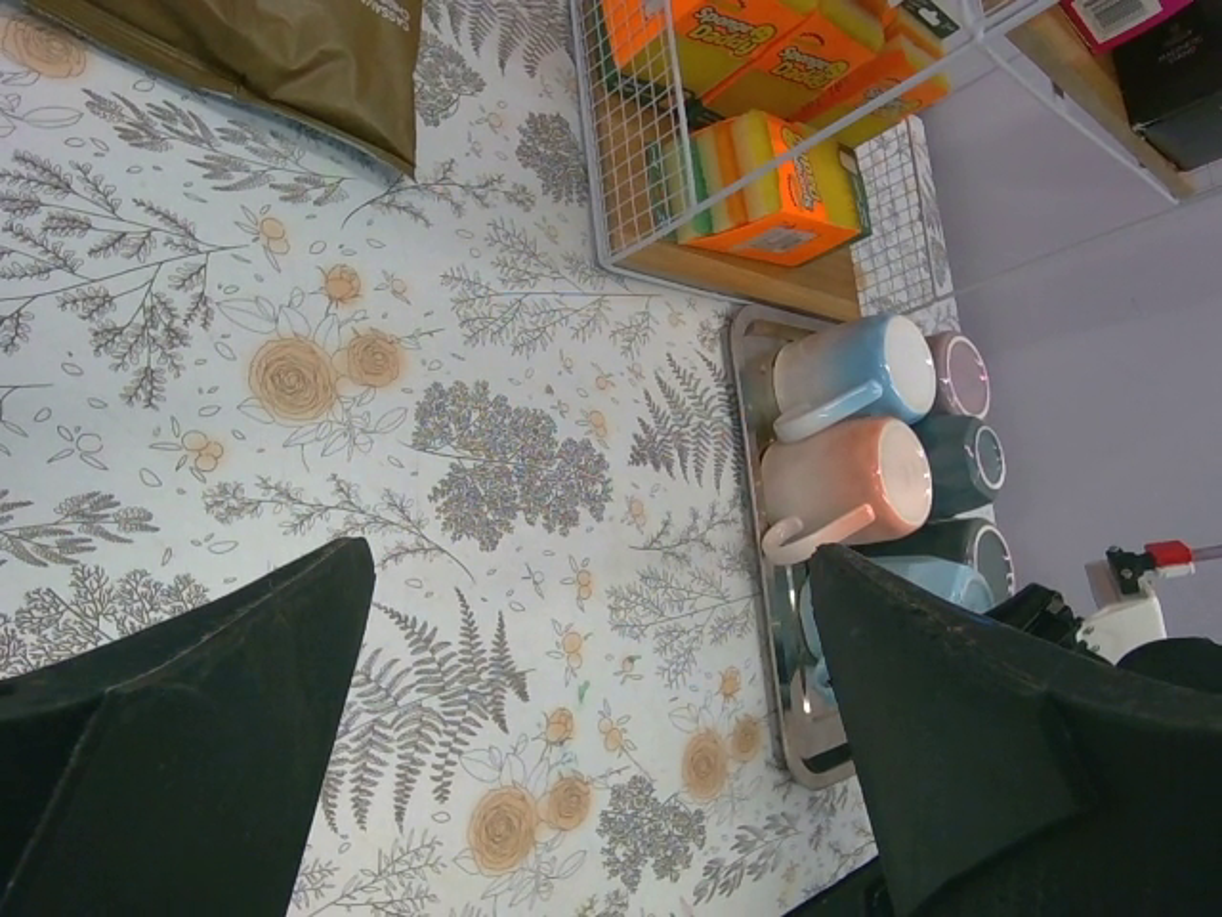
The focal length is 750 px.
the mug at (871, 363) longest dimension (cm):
11.5
